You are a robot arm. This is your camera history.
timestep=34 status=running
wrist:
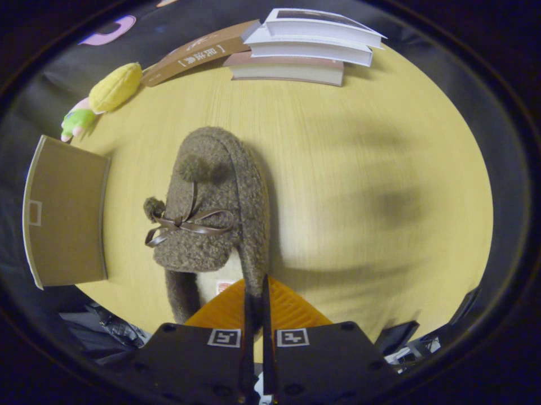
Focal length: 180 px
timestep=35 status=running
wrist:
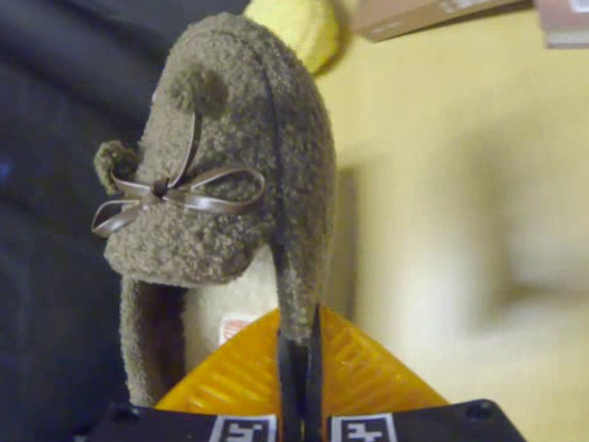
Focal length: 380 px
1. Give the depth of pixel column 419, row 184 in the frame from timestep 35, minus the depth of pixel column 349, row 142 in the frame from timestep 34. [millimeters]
200 millimeters.
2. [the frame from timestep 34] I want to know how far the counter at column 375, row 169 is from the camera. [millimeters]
174 millimeters.
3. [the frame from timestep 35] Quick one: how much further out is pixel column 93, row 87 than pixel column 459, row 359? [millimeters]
566 millimeters.
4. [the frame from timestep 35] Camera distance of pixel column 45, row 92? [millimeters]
768 millimeters.
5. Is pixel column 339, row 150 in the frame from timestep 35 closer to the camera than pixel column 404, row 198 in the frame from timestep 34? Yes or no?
No.
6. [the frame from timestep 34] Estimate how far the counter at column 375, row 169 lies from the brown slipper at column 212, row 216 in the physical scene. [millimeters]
171 millimeters.
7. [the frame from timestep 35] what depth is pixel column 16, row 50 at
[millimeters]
695 millimeters.
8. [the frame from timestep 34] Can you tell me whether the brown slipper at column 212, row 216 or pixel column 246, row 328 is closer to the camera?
Pixel column 246, row 328.
